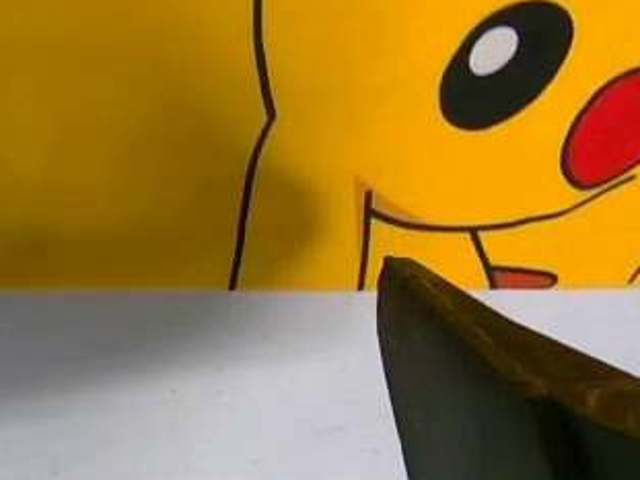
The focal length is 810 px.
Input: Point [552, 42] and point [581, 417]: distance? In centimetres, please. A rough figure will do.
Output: about 11 cm
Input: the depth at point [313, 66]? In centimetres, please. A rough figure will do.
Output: about 15 cm
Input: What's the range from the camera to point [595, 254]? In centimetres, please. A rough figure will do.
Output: about 23 cm
